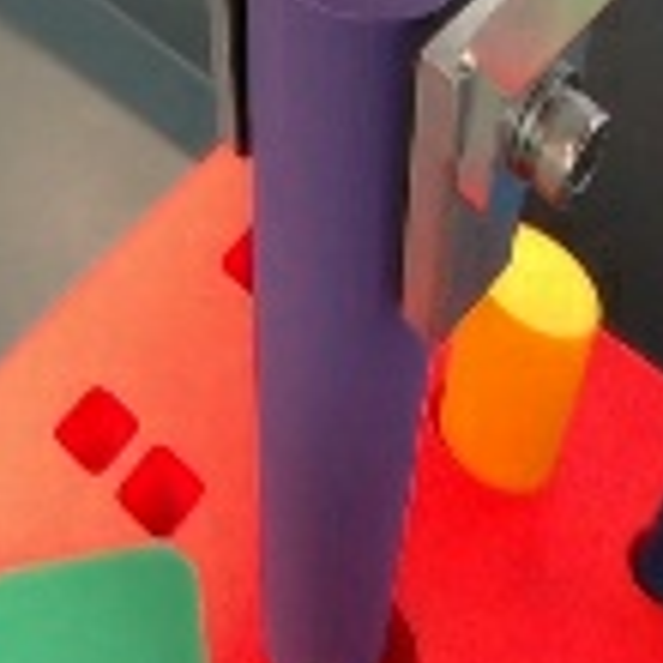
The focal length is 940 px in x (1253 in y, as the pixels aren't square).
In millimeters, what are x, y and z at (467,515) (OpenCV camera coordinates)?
(37, 38, 257)

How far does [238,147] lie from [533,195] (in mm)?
224

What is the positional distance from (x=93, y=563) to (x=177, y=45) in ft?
1.054

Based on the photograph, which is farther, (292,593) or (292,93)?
(292,593)

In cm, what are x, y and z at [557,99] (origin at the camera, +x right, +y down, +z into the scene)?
(2.6, -2.0, 10.9)

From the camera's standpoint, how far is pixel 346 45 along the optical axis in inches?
4.63

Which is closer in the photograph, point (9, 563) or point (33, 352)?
point (9, 563)

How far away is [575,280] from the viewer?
0.760ft

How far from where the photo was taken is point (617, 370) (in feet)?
0.934

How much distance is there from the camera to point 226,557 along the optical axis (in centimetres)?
24.6

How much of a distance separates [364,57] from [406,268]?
2.4 centimetres

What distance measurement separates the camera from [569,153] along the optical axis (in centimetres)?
10.7

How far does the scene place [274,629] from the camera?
8.42 inches

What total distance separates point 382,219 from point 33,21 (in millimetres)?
347

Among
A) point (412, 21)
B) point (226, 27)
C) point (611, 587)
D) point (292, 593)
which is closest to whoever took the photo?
point (412, 21)

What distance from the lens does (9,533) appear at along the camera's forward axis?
246mm

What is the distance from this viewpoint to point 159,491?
0.886 feet

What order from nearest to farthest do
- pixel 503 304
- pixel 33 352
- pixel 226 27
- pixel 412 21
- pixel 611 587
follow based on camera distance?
pixel 412 21 → pixel 226 27 → pixel 503 304 → pixel 611 587 → pixel 33 352

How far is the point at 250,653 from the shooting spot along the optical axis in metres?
0.233

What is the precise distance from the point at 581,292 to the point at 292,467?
0.093 m

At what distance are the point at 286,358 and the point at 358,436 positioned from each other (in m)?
0.017

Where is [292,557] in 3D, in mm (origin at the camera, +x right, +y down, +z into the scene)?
(-8, 34, 189)

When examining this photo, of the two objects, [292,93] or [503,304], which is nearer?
[292,93]
